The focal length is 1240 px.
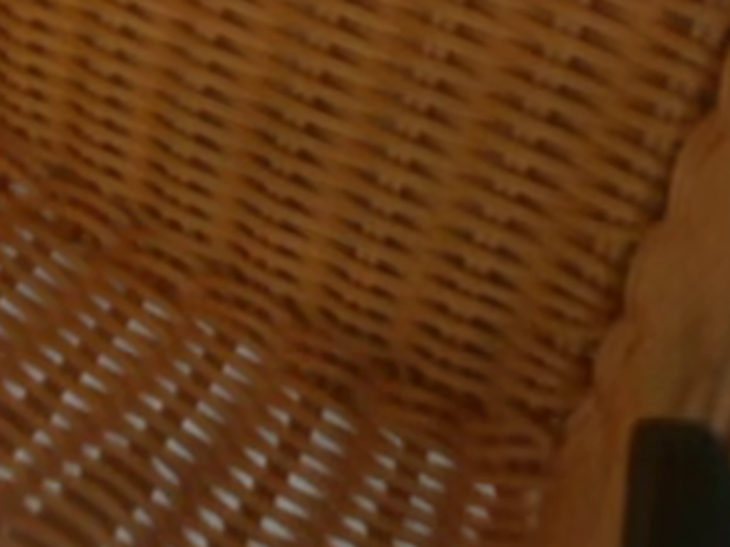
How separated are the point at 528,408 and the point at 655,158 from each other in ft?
0.18

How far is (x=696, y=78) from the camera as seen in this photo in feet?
0.71

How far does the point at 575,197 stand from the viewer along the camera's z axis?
22.9 centimetres

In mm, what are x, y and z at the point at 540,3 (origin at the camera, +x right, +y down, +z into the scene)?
(32, -49, 224)

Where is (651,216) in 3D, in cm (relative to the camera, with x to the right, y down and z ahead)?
(5.2, -1.0, 22.4)

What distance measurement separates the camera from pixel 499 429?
243mm

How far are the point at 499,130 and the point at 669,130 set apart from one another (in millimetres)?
32

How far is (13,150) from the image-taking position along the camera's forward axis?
282 millimetres

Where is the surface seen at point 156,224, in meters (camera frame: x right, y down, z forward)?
(-0.045, -0.011, 0.270)

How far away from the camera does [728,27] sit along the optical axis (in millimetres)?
212

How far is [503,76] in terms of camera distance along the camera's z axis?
230mm

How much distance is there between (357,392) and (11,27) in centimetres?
11.3

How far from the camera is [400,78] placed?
23.9 centimetres

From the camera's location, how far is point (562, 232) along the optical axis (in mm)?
231

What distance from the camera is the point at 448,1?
23.2 centimetres
